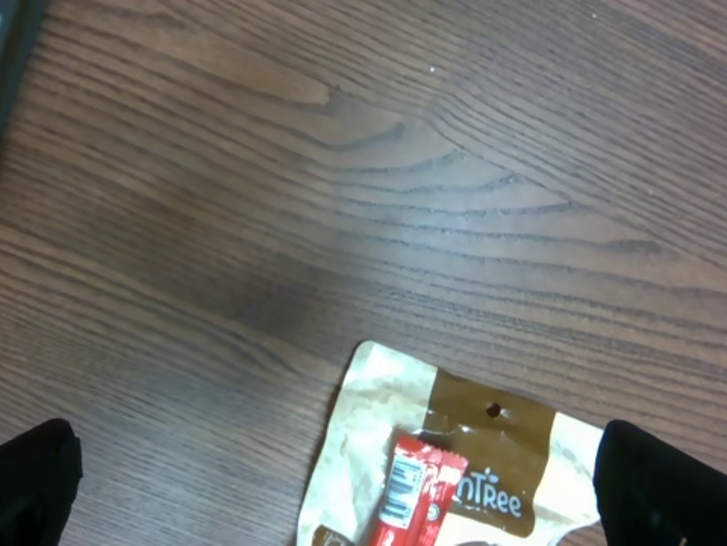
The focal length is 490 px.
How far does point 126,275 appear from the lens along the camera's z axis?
0.770 ft

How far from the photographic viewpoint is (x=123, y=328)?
0.781ft

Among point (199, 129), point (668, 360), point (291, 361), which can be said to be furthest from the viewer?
point (668, 360)

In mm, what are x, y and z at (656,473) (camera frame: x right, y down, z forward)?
(44, 30, 76)

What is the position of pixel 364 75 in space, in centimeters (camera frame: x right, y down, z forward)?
(0.0, -9.4, 23.4)

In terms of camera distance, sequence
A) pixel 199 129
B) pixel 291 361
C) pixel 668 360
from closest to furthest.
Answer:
pixel 199 129
pixel 291 361
pixel 668 360

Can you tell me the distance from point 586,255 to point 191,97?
0.691 ft

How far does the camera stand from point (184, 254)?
0.236 m

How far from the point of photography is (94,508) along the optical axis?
250 millimetres

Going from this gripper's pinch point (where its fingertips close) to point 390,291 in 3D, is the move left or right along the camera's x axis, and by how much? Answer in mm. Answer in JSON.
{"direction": "right", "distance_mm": 20}

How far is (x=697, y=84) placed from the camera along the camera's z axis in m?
0.251

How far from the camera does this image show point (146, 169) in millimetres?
229

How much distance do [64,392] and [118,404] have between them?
0.092 feet

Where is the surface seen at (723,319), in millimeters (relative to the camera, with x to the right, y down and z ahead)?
(190, 24, 271)

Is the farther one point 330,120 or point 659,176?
point 659,176

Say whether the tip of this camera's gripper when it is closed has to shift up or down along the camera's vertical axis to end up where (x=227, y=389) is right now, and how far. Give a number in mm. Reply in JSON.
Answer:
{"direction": "down", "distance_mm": 26}

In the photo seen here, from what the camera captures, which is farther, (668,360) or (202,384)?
(668,360)

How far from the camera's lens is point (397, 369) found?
253mm

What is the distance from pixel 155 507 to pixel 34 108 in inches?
8.24

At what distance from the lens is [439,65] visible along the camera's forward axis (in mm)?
237

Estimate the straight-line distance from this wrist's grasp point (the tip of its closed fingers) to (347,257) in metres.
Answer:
0.156

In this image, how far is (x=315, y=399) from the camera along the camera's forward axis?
0.254 metres

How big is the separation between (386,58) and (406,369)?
0.152 m

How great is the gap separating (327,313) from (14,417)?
0.170 m

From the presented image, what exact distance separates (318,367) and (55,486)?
0.564 ft

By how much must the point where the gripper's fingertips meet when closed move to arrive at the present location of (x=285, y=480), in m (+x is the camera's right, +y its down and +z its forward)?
(-0.034, 0.076, 0.163)
